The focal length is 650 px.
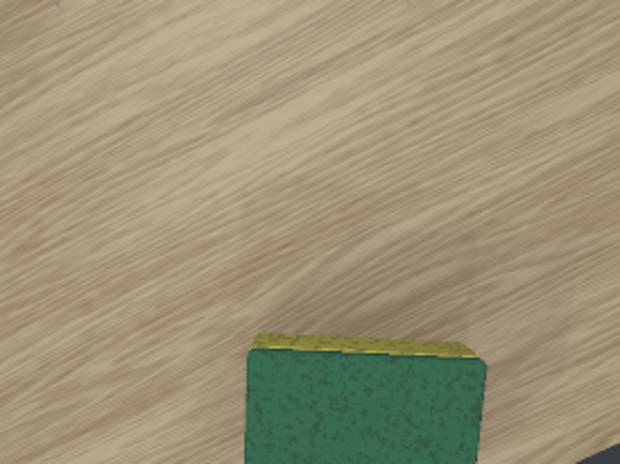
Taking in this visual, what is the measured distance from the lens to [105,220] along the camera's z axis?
27.3 centimetres

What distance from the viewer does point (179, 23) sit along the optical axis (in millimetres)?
271

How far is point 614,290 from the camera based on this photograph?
274 millimetres

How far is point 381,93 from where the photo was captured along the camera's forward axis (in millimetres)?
272

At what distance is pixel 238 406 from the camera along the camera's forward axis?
0.903 ft

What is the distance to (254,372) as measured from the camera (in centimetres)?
23.8

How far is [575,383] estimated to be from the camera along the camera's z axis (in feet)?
0.903

